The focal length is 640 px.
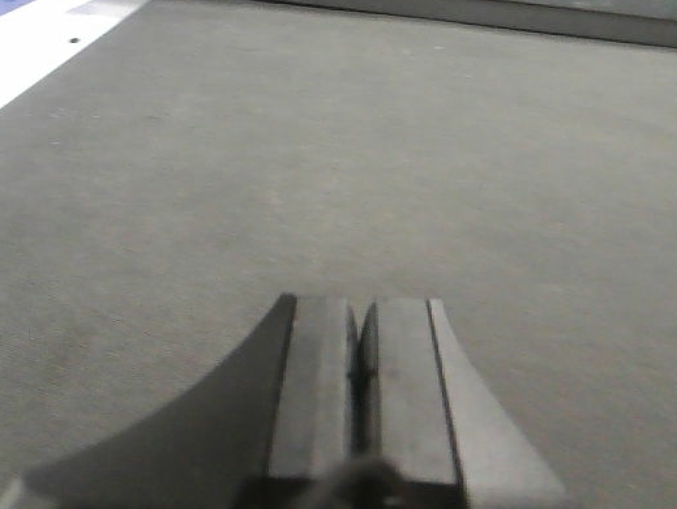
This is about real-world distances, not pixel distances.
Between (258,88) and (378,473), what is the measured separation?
600 mm

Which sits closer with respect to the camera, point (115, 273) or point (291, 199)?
point (115, 273)

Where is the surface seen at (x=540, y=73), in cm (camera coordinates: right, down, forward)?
(25.3, -22.6, 79.2)

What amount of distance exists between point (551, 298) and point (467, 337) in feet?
0.23

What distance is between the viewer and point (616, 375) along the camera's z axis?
316 mm

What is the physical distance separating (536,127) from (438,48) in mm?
277

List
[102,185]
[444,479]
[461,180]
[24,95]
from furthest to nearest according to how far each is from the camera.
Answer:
1. [24,95]
2. [461,180]
3. [102,185]
4. [444,479]

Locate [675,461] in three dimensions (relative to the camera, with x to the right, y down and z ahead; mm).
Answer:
(138, 84, 272)

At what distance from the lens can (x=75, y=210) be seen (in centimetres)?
39.9

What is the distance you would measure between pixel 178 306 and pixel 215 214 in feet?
0.32

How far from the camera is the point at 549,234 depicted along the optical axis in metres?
0.44

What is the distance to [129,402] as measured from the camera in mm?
268

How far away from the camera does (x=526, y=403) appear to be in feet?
0.96

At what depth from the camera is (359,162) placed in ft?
1.66

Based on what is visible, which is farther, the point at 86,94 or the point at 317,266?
the point at 86,94

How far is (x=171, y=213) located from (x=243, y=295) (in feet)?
0.33

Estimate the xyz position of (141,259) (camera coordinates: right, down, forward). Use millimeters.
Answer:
(-108, 2, 358)

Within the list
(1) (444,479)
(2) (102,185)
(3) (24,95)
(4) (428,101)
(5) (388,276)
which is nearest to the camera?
(1) (444,479)

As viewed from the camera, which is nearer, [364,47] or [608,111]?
[608,111]

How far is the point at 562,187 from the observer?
50.6cm

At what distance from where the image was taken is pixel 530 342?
0.33 metres

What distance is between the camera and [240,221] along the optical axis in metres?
0.41

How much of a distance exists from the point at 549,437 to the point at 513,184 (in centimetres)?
26.5
